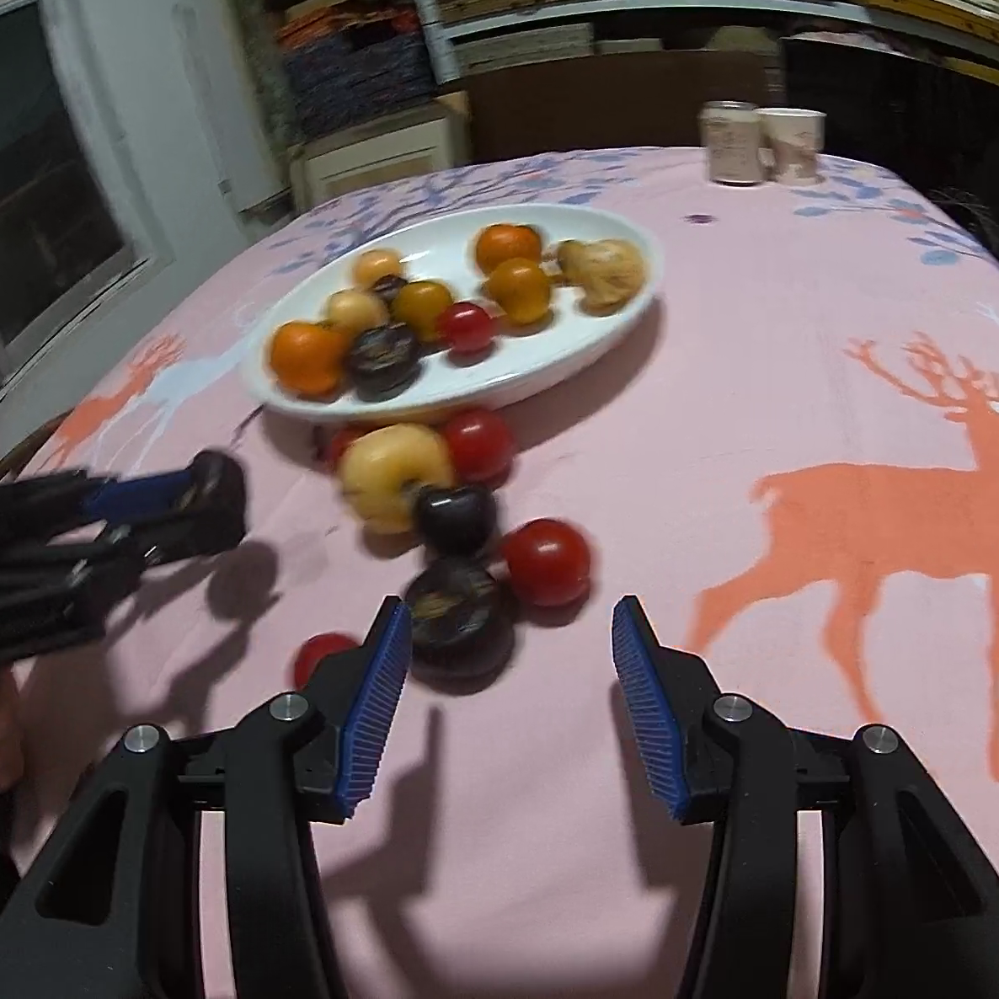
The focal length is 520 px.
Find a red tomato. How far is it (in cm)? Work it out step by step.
Position in the image: (545, 556)
Edge pixels: (536, 520), (561, 605)
Size in pixels = √((561 − 536)² + (605 − 520)²) = 89 px
Real size ≈ 2.8 cm
Depth = focal length × real size / size in pixels = 520 × 2.8 / 89 = 16.4 cm
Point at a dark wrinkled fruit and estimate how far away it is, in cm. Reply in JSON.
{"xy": [386, 354], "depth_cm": 25.6}
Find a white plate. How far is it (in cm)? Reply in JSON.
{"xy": [447, 259], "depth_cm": 37.4}
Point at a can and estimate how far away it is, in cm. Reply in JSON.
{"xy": [732, 126], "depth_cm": 40.1}
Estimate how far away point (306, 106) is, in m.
1.361
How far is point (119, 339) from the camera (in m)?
1.091
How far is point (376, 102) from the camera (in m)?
1.312
